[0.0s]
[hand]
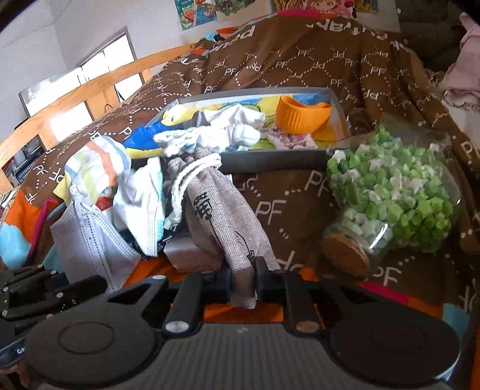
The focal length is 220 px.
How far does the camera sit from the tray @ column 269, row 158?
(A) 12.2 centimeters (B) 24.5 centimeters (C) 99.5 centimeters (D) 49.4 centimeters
B
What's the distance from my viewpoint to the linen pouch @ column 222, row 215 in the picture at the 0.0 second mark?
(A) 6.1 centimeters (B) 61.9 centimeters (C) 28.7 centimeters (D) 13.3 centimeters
D
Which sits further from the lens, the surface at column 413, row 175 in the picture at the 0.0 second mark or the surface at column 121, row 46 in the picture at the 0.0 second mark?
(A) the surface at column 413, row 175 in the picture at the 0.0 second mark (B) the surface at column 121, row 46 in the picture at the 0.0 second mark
B
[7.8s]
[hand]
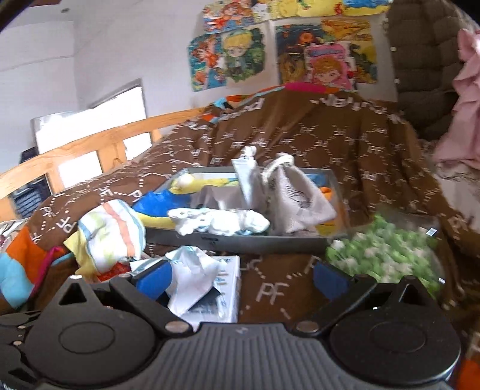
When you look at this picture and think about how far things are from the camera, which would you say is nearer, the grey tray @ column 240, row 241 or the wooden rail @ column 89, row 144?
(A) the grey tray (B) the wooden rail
A
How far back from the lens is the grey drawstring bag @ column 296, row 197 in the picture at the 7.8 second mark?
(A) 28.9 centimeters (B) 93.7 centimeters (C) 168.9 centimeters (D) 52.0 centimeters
A
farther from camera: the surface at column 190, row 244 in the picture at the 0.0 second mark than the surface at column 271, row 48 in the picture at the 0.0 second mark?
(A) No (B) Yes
A
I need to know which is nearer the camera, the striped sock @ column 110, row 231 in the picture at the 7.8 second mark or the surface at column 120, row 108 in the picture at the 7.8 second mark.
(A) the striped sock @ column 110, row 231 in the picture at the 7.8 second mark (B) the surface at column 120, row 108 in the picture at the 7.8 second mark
A
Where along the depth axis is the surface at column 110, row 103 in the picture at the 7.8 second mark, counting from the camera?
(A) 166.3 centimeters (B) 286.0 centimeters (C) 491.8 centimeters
A
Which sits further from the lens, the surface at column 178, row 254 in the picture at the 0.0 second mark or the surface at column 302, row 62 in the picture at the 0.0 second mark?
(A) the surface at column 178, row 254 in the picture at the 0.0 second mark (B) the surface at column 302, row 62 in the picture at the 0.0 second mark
B
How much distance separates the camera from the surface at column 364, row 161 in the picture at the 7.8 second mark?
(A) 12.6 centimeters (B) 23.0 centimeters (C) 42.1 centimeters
C
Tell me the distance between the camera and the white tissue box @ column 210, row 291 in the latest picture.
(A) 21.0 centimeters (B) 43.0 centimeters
A
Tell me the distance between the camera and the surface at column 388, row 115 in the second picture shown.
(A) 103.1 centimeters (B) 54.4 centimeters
B
